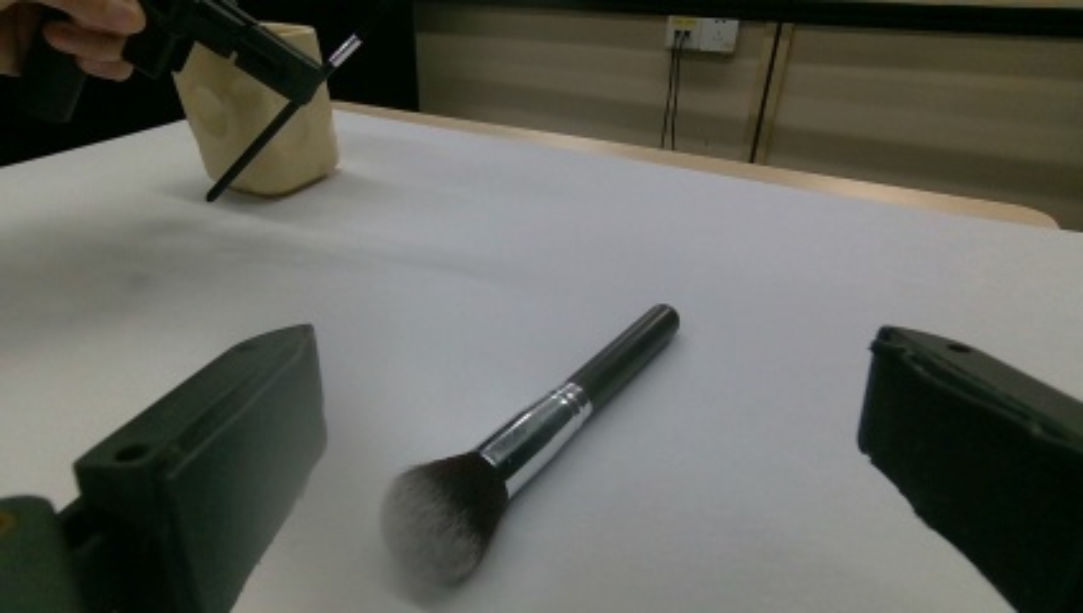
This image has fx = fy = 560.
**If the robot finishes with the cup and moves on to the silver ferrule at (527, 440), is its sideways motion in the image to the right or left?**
right

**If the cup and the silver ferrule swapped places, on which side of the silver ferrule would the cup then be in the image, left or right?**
right

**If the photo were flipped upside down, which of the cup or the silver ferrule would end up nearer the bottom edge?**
the cup

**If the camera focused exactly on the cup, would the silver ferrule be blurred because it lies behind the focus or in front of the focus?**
in front of the focus

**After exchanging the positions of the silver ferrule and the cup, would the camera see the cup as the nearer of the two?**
yes

